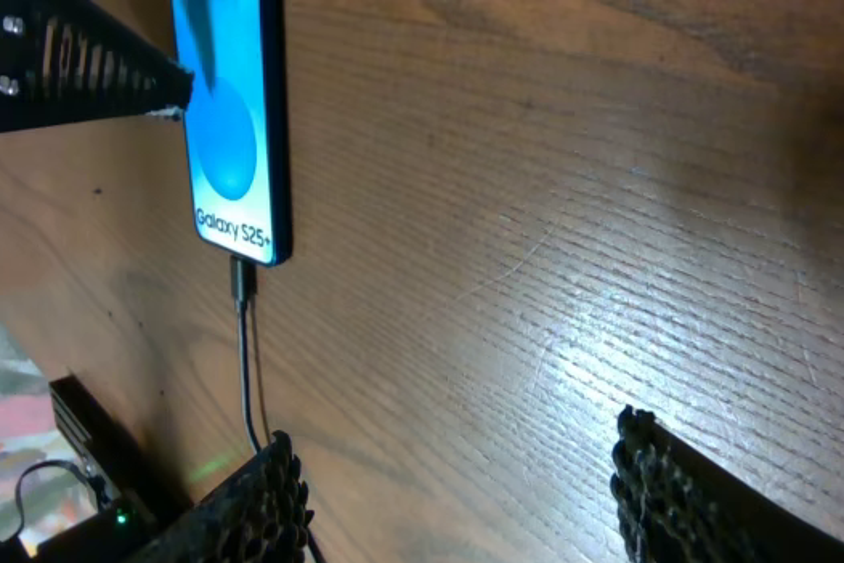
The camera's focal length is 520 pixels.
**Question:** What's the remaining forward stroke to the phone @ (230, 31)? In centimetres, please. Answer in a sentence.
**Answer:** The forward distance from the fingertips along the gripper's pointing direction to the phone @ (230, 31) is 17.1 centimetres.

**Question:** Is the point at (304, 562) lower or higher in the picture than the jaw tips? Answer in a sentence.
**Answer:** In the picture, the point at (304, 562) appears lower than the jaw tips.

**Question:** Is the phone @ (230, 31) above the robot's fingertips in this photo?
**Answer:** Yes.

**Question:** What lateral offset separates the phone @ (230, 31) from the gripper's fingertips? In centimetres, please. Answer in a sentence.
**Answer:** To be in line with the phone @ (230, 31), the fingertips should slide 9.0 centimetres to the left.

